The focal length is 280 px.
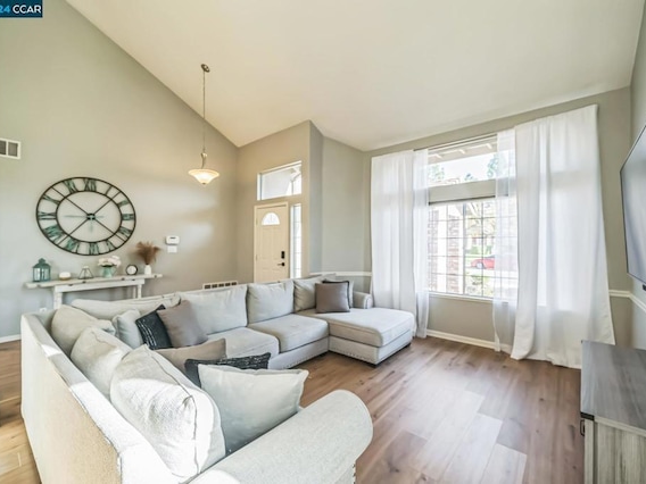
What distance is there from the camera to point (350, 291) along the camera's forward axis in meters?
3.78

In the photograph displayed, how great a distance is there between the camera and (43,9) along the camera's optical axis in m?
3.89

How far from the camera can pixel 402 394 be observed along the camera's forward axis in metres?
2.40

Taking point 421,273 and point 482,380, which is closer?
point 482,380

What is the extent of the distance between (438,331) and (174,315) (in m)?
3.31

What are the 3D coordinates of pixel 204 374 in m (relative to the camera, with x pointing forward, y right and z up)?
(1.03, -0.42, -0.47)

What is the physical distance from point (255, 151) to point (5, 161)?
126 inches

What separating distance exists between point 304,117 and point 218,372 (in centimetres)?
391

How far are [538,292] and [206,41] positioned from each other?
16.3ft

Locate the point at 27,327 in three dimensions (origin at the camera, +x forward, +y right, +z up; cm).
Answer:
(172, -170, -50)

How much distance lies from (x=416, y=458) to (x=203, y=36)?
4733 millimetres

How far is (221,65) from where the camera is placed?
152 inches

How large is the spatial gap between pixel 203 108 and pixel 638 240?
5.72m

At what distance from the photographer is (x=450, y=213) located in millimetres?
3863

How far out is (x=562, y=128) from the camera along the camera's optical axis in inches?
116

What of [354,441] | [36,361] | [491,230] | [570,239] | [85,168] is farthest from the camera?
[85,168]

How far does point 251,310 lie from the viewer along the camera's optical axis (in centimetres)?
306

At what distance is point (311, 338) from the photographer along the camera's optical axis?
297cm

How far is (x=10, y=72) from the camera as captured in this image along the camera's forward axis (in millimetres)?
3706

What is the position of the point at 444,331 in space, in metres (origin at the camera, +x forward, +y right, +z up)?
(3.85, 1.69, -1.24)

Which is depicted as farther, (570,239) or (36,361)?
(570,239)

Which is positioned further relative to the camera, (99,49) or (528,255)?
(99,49)

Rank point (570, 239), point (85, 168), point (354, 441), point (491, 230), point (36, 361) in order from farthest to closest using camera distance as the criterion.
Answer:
point (85, 168), point (491, 230), point (570, 239), point (36, 361), point (354, 441)
